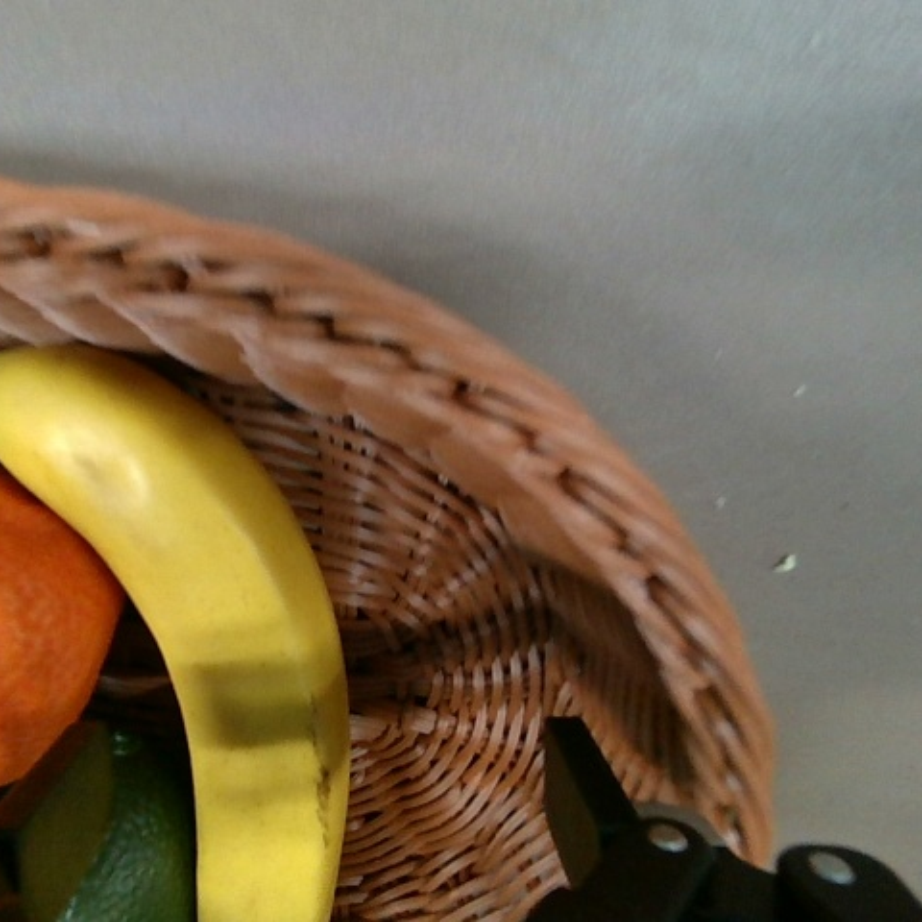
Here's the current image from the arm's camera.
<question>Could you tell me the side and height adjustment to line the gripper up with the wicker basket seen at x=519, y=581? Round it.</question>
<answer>For the TCP to aim directly at the wicker basket, the required in-plane correction is 5 centimetres right and 3 centimetres up.</answer>
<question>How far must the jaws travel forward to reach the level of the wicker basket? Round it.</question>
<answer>The forward offset of the wicker basket from the gripper's fingertips along the gripper's pointing direction is 3 centimetres.</answer>
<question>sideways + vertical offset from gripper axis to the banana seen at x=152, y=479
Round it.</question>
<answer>The planar move that aligns the end effector with the banana is 3 centimetres left and 6 centimetres up.</answer>
